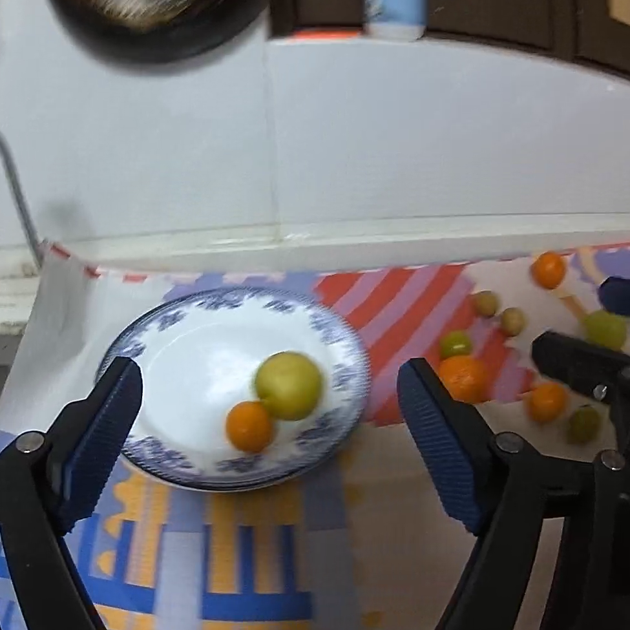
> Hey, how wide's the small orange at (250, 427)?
1.2 inches
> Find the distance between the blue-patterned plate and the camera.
13.4 inches
